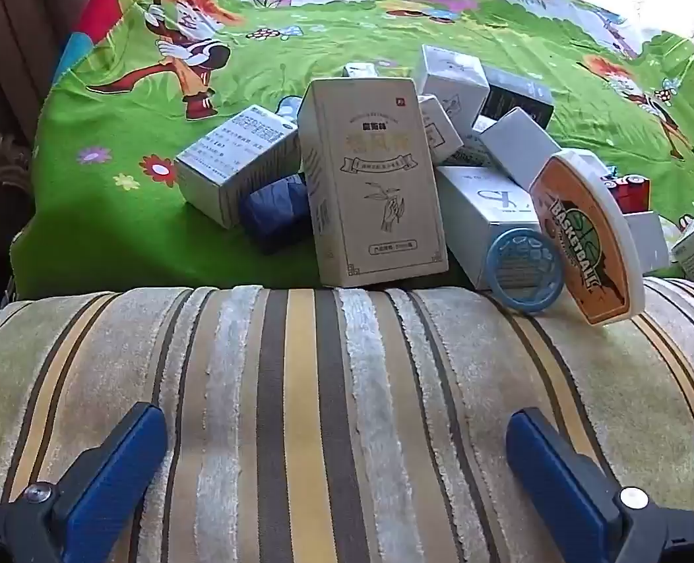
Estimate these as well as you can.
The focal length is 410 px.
[request] Is it the case that the surface at (230, 456) lies farther from the camera than the surface at (123, 192)? (Y/N)
[reply] N
[request] I'm trying to figure out if the surface at (378, 495) or the surface at (208, 40) is closer to the camera. Which?
[reply] the surface at (378, 495)
[request] Is the surface at (494, 256) nearer to the point the photo was taken from than the surface at (206, 416)? (Y/N)
[reply] N
[request] how far away is the surface at (208, 40) from the surface at (378, 495)
Measure in centimeters.
[reply] approx. 45.8cm
[request] How much distance separates the camera from the surface at (111, 300), in centimeters?
[reply] approx. 15.4cm
[request] What distance is there between the surface at (494, 256) and the surface at (206, 416), in centimeters?
[reply] approx. 13.0cm
